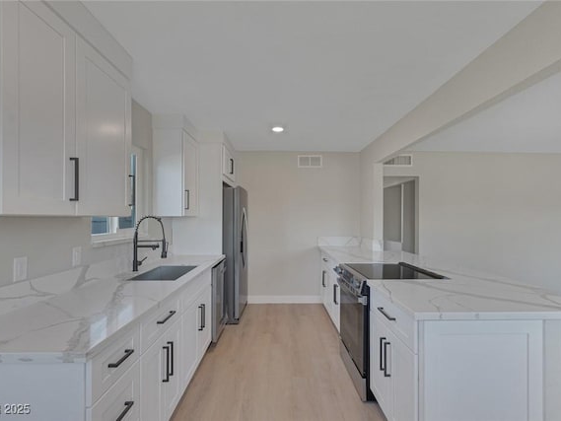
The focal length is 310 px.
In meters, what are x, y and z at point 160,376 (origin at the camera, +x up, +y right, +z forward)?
(-0.97, -0.70, 1.82)

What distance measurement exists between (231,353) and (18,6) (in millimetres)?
3064

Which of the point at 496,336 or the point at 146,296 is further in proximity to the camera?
the point at 146,296

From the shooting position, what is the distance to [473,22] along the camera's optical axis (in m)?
1.61

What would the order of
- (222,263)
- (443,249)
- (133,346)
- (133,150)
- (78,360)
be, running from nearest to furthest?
(78,360) → (133,346) → (133,150) → (222,263) → (443,249)

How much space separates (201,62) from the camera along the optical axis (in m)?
2.09

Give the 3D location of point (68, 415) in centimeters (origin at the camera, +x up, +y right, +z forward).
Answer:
(-72, -75, 111)

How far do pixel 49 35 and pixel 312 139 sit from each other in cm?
321

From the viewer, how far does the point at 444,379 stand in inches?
60.1

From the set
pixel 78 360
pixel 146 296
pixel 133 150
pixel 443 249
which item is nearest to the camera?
pixel 78 360

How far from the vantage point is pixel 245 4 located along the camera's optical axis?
4.99ft

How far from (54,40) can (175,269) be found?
80.6 inches

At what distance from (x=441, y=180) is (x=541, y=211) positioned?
5.77ft

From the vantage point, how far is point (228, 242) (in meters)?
4.01

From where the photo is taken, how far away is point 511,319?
58.9 inches

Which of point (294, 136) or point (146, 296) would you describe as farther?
point (294, 136)

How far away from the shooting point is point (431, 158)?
16.2ft

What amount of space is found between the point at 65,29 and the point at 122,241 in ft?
5.10

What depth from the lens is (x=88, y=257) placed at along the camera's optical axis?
2.08 m

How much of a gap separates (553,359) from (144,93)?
326 centimetres

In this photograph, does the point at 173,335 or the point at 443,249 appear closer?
the point at 173,335

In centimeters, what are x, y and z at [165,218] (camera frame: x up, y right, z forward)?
(-9, -133, 362)

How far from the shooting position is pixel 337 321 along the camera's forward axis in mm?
3565
